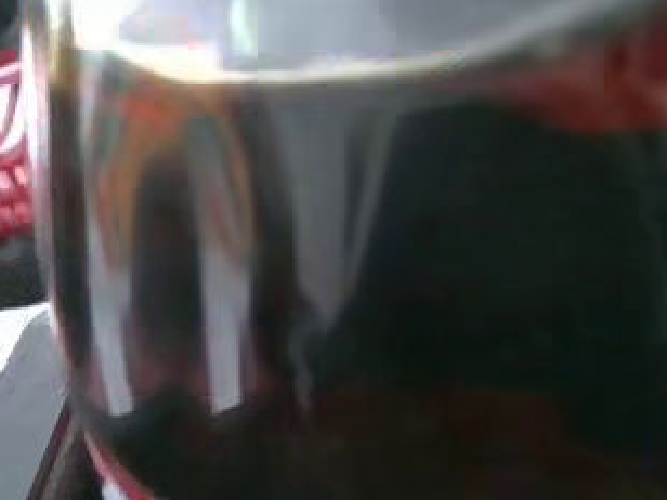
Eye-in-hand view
For this image, determine the depth of the point at <148, 488>. (Unit: m) 0.059
How far from the camera would you say the point at <9, 189> is? (Unit: m) 0.142
Estimate the camera's range to the point at <115, 462>. (Unit: m) 0.060
distance from camera to the point at <48, 492>? (Unit: m) 0.064
